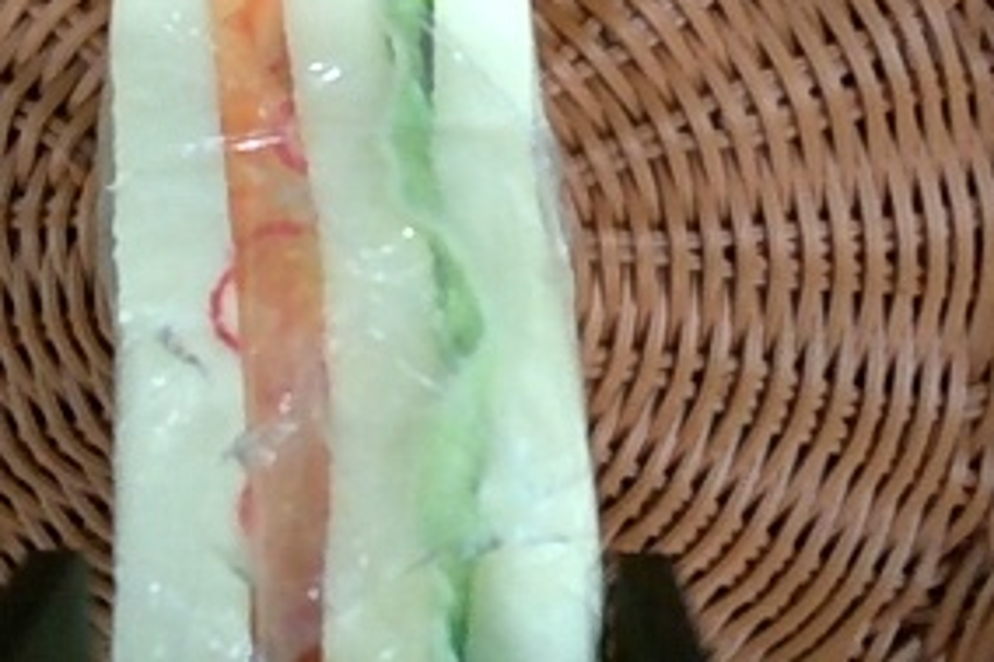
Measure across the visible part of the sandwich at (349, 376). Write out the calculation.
Real size ≈ 4.9 cm
Opposite edges: (117, 376), (579, 376)
Size in the image = 579 − 117 = 462 px
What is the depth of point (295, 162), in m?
0.15
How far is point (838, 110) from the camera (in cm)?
20.6
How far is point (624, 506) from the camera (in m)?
0.22
